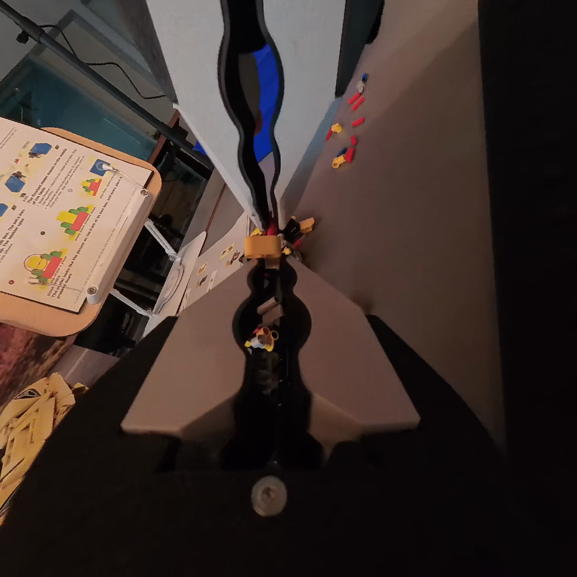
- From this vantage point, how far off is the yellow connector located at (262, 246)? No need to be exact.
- 0.12 m
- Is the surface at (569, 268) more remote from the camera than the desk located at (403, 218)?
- Nope
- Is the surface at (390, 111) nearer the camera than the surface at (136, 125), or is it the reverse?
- The surface at (390, 111)
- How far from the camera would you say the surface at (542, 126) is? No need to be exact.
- 0.15 m
